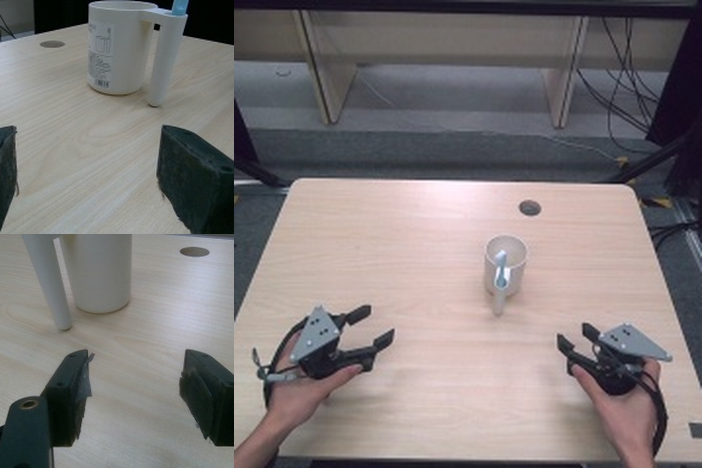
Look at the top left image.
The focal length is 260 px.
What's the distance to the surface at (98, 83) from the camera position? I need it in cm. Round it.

Around 31 centimeters

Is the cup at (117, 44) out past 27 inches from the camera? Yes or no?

No

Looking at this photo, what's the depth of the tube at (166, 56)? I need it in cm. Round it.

Around 27 centimeters

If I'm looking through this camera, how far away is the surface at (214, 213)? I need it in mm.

Around 78 millimeters

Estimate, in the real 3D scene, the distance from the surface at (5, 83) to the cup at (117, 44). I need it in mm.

Around 153 millimeters

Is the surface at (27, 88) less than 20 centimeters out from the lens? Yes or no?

No

